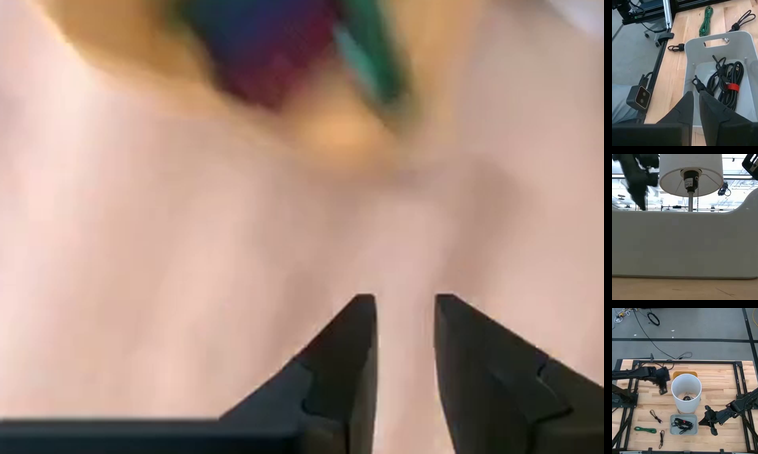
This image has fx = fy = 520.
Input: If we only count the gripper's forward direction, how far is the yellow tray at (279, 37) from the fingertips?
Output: ~13.8cm.
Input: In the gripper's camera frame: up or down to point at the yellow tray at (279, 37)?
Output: Up.
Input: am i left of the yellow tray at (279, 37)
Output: No.
